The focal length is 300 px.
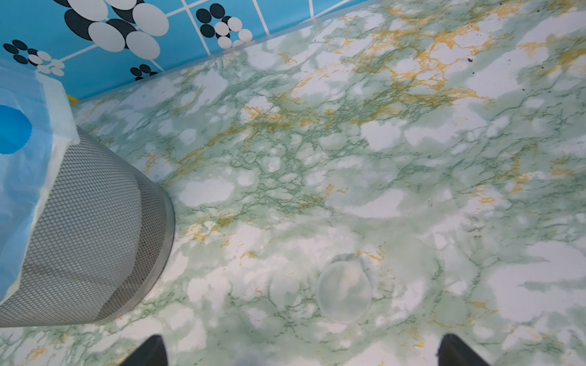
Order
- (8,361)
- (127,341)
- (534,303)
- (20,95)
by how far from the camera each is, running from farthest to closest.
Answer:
(8,361) → (127,341) → (534,303) → (20,95)

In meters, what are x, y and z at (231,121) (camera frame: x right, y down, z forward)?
(-0.092, -0.087, 0.448)

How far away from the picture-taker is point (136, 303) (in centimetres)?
36.4

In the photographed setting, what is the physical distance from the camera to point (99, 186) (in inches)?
11.86

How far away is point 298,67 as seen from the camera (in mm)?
454

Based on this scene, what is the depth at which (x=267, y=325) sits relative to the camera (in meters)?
0.313

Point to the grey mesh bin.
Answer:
(91, 234)

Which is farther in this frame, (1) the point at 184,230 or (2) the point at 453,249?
(1) the point at 184,230

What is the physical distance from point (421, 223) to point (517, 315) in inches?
4.17

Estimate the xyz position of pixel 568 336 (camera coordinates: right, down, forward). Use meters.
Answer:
(0.226, 0.118, 0.241)

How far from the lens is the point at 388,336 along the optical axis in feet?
0.910

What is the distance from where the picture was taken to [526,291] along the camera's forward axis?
10.30 inches

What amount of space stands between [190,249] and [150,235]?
51 millimetres

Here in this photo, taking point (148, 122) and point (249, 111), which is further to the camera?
point (148, 122)

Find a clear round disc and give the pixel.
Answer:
(343, 288)

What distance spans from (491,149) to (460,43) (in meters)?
0.154

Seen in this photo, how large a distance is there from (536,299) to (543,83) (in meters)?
0.228

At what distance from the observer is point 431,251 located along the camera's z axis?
29.7cm

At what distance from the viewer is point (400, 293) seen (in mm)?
289
